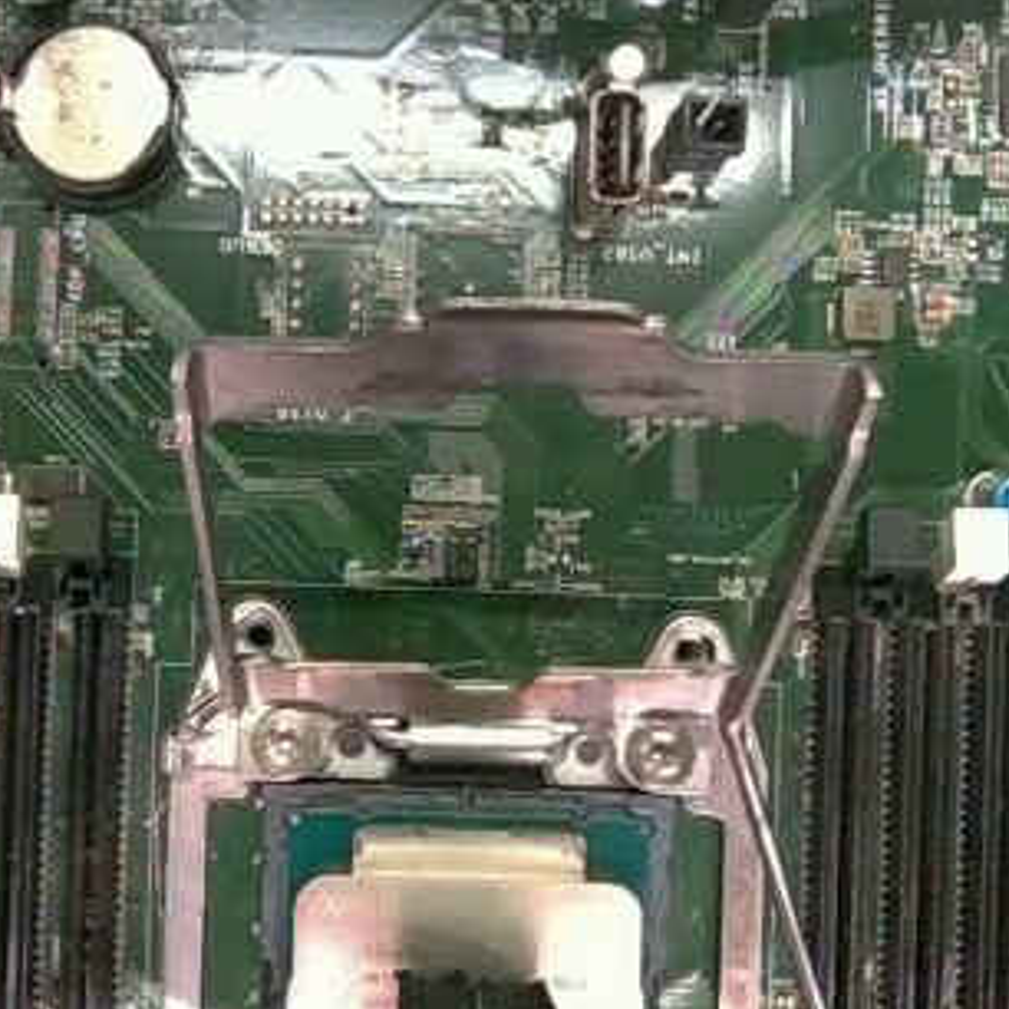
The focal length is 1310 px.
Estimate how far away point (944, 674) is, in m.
0.167
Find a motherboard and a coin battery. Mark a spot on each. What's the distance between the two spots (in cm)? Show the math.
Motherboard: pixel (341, 262), depth ≈ 17.1 cm
Coin battery: pixel (90, 100), depth ≈ 16.5 cm
Offset across the image ≈ 3.7 cm
Depth offset = 17.1 - 16.5 = 0.6 cm
Straight-line distance = sqrt(offset across the image^2 + depth offset^2) = sqrt(3.7^2 + 0.6^2) = 3.7 cm
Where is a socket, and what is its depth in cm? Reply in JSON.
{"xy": [222, 954], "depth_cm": 16.7}
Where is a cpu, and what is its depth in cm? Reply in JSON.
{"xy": [486, 911], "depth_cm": 16.1}
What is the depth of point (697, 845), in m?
0.167
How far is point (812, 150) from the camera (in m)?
0.172
